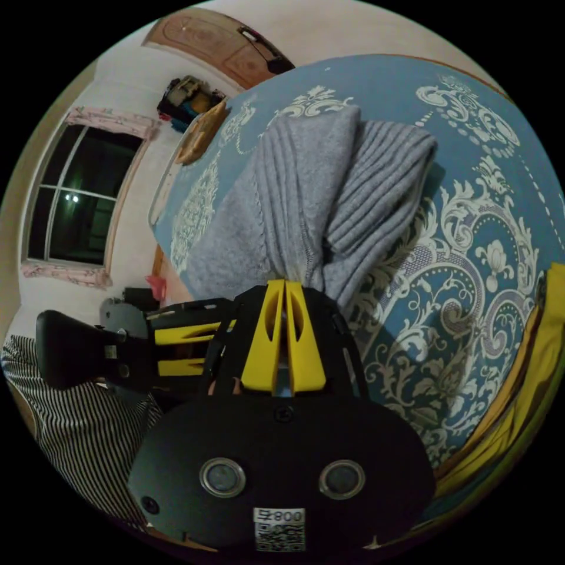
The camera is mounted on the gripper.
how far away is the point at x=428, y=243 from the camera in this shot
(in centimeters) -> About 14.1 cm
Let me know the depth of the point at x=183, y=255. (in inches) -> About 20.0 in
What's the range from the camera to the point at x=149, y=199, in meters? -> About 1.943 m
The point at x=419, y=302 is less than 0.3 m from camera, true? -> Yes
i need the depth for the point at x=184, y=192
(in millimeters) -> About 637 mm
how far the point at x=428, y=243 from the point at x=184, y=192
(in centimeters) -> About 91.7 cm
